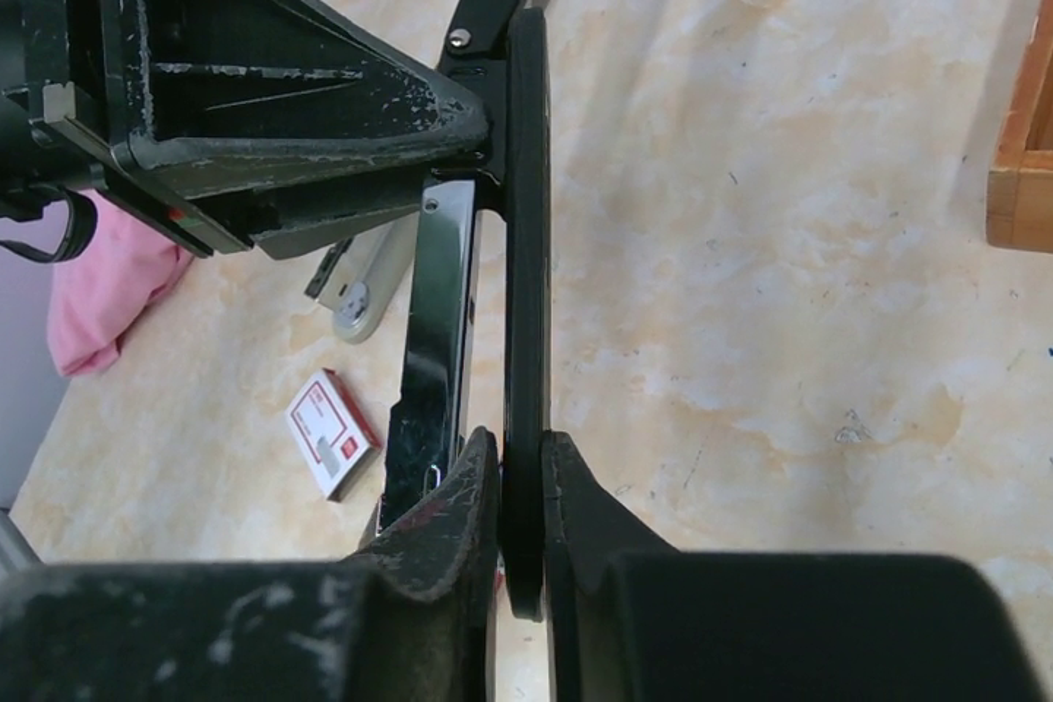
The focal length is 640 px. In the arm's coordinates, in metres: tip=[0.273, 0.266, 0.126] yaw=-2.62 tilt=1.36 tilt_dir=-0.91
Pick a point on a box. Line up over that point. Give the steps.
Box: pixel (329, 427)
Going straight down, the gripper lands at: (697, 520)
Gap right in the picture ≈ -0.195 m
Gap up in the picture ≈ 0.068 m
Picture right, in the arm's axes = (cos(yaw), sin(yaw)) = (cos(-2.62), sin(-2.62)) = (-0.867, -0.498)
Picture up, in the arm's axes = (-sin(yaw), cos(yaw)) = (0.498, -0.867)
Move = gap right · picture right + gap up · picture up = -0.195 · (-0.867, -0.498) + 0.068 · (0.498, -0.867) = (0.203, 0.038) m
New position = tip + move = (0.273, 0.266) + (0.203, 0.038) = (0.476, 0.304) m
Distance to move = √(0.203² + 0.038²) = 0.207 m
Lined up before moving (within 0.02 m)? 0.207 ≥ 0.02, so no
